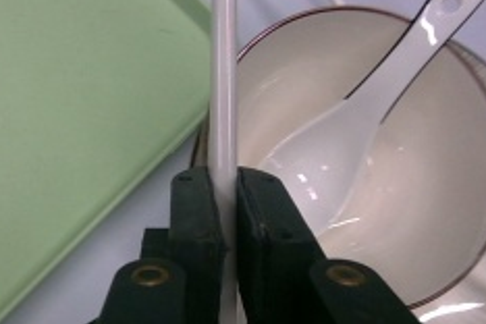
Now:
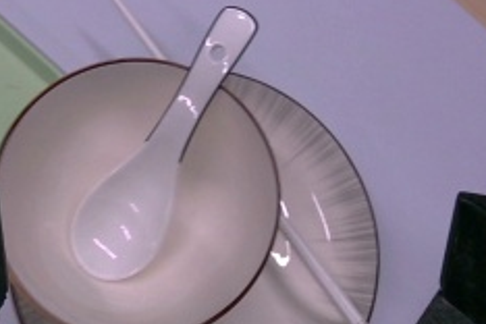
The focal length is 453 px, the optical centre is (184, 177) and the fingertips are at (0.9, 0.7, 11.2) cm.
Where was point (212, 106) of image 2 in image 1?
[432, 65]
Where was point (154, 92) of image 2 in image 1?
[359, 45]
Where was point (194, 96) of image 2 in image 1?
[413, 51]
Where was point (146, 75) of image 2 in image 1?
[361, 26]
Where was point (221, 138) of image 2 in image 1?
[431, 101]
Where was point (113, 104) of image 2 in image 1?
[311, 57]
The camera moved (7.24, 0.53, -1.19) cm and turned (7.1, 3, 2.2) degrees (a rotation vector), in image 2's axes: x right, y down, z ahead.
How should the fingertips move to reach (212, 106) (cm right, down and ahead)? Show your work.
In image 1: (432, 65)
Lens distortion: small
Without the rotation = (432, 65) rotated by (-7.1, -3, -2.2) degrees = (394, 117)
Shift in x = 394 - 212 = 182 px
Pixels from centre = 394 - 184 = 210 px
Depth = (focal length × move right - pixels from centre × move ahead) / shift = (453 × 7.24 - 210 × (-1.19)) / 182 = (3279.72 - (-249.9)) / 182 = 3529.62 / 182 = 19.4 cm
Right of the camera = (x - centre x) × depth / focal length = (212 - 184) × 19.4 / 453 = 1.2 cm
Down from the camera = (y - centre y) × depth / focal length = (106 - 177) × 19.4 / 453 = -3.0 cm
From the fingertips = (right, down, depth) - fingertips = (1.2, -3.0, 19.4) - (0.9, 0.7, 11.2) = (0.3, -3.7, 8.2) cm
If I closed now, would that point be between the fingertips? no
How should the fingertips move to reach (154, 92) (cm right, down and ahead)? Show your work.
In image 1: (359, 45)
Lens distortion: small
Without the rotation = (359, 45) rotated by (-7.1, -3, -2.2) degrees = (324, 100)
Shift in x = 324 - 154 = 170 px
Pixels from centre = 324 - 184 = 140 px
Depth = (focal length × move right - pixels from centre × move ahead) / shift = (453 × 7.24 - 140 × (-1.19)) / 170 = (3279.72 - (-166.6)) / 170 = 3446.32 / 170 = 20.3 cm
Right of the camera = (x - centre x) × depth / focal length = (154 - 184) × 20.3 / 453 = -1.3 cm
Down from the camera = (y - centre y) × depth / focal length = (92 - 177) × 20.3 / 453 = -3.8 cm
From the fingertips = (right, down, depth) - fingertips = (-1.3, -3.8, 20.3) - (0.9, 0.7, 11.2) = (-2.2, -4.5, 9.1) cm
If I closed now, would that point be between the fingertips? no
